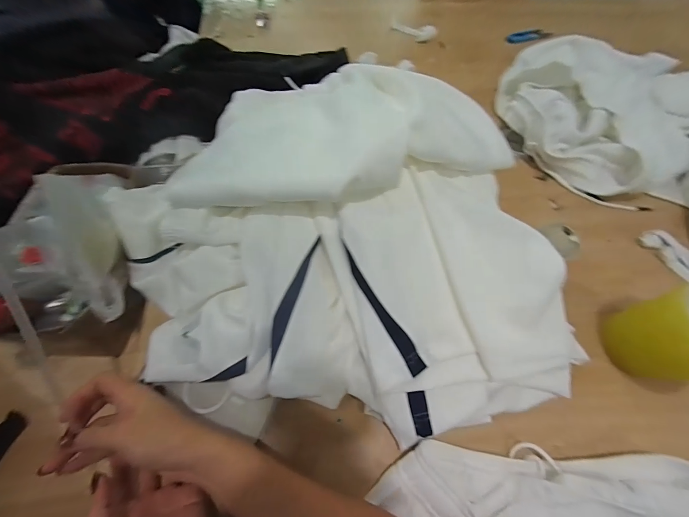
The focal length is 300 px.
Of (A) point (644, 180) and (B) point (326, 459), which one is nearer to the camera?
(B) point (326, 459)

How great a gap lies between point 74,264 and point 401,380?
1.222ft

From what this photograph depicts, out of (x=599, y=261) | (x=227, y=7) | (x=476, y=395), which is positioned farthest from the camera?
(x=227, y=7)

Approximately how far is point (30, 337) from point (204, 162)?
0.789 feet

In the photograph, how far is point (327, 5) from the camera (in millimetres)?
703

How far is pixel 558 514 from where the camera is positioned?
287 millimetres

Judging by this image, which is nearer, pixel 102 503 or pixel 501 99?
pixel 102 503

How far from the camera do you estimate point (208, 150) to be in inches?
15.32

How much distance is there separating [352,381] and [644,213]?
0.537 meters

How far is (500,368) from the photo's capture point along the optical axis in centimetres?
33.2

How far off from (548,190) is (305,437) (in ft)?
1.705

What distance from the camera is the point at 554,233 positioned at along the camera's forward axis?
47.1 cm

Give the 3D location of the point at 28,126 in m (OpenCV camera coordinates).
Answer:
(-0.508, -0.212, 0.483)

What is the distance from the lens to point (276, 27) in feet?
2.167

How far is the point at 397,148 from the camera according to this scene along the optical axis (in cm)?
30.0

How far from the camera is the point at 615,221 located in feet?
1.545

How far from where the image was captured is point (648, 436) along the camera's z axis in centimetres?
35.7

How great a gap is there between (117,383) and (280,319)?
0.525ft

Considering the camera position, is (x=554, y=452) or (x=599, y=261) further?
(x=599, y=261)

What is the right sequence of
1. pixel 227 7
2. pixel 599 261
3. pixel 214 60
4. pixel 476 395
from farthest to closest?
pixel 227 7, pixel 214 60, pixel 599 261, pixel 476 395

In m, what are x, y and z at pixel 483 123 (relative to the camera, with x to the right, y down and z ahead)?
(0.194, -0.188, 0.418)

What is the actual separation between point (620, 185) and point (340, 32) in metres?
0.615

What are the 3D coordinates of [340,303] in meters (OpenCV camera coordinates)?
(-0.004, 0.053, 0.348)
